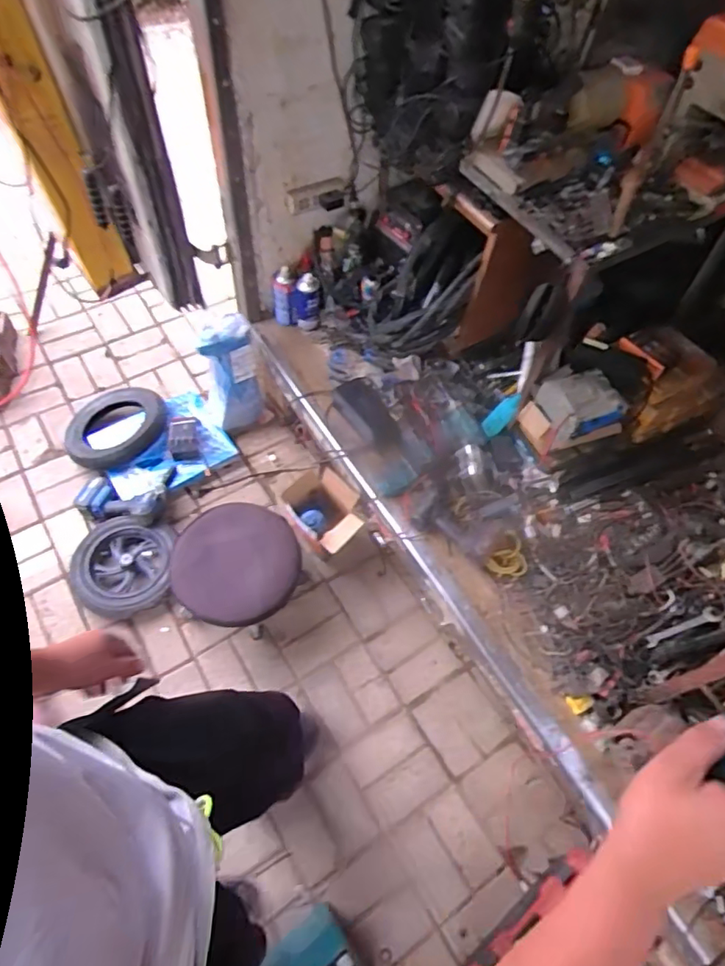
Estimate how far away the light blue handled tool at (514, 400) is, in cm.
137.6
